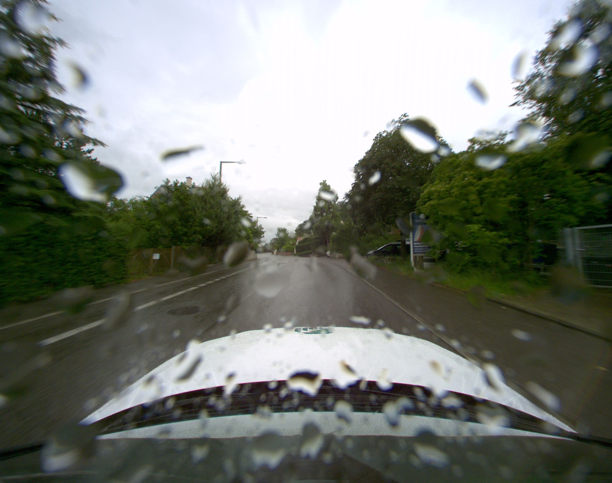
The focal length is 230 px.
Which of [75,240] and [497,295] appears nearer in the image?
[497,295]

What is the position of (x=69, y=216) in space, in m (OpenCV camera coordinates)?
(-7.27, -0.69, 6.92)

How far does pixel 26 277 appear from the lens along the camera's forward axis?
5.59m

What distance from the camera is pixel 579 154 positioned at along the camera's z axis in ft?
21.0

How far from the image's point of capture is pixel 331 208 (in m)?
48.3

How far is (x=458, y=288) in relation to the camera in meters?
6.50

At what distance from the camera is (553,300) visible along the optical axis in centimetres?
491

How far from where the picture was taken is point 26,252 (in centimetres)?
560

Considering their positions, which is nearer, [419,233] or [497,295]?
[497,295]

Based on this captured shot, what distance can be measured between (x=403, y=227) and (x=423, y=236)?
479cm

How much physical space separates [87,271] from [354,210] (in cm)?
1493

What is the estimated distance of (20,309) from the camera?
214 inches

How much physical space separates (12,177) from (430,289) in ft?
38.7

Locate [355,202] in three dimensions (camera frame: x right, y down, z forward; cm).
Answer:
(296, -242, 1483)

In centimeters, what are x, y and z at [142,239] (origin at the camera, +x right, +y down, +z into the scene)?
(-801, -3, 1096)

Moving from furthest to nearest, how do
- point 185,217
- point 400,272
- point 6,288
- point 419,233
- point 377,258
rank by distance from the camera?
1. point 377,258
2. point 185,217
3. point 419,233
4. point 400,272
5. point 6,288

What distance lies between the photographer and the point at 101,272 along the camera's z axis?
762cm

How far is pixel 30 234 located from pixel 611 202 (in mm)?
17513

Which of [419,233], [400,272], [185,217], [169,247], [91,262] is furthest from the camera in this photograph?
[185,217]

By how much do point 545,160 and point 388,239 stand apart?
2820 centimetres

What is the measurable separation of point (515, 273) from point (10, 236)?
13.8m

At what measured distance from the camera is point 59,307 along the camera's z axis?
624 cm

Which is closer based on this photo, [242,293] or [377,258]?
[242,293]
